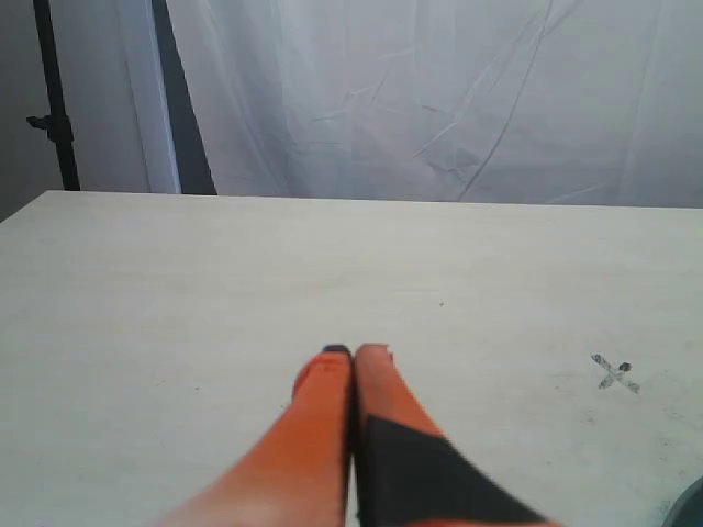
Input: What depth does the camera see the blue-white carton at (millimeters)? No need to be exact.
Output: no blue-white carton visible
